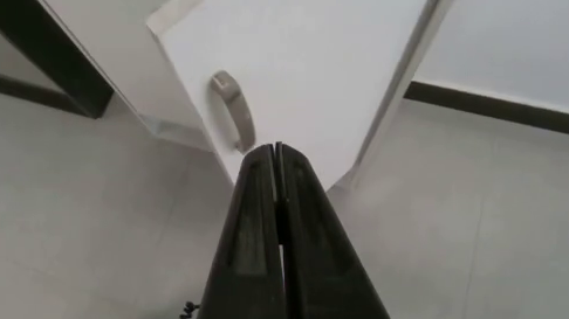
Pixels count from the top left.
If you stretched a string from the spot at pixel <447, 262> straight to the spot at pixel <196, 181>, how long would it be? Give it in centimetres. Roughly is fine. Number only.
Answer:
67
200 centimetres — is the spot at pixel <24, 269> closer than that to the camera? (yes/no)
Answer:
yes
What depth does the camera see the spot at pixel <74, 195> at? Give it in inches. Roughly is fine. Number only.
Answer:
41
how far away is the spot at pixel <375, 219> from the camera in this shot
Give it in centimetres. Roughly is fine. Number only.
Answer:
99
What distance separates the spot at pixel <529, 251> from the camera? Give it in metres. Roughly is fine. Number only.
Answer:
0.94
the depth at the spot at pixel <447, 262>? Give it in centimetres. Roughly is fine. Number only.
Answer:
95
